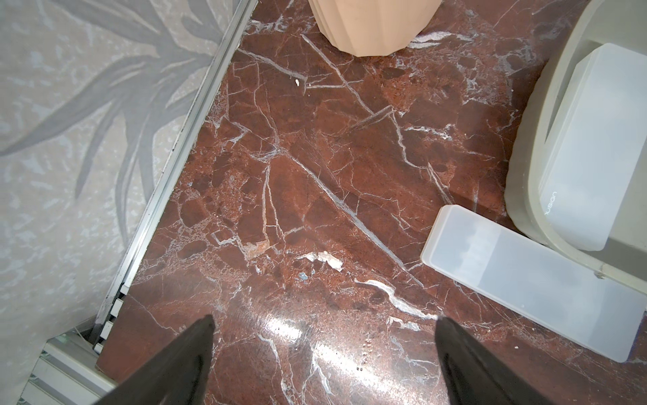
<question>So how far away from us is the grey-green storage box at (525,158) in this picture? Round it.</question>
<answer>About 21 cm.</answer>
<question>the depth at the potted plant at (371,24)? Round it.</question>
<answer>About 23 cm.</answer>
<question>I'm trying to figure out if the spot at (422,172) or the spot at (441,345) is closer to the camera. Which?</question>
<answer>The spot at (441,345).</answer>
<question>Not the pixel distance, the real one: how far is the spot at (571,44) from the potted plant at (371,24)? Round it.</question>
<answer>About 18 cm.</answer>
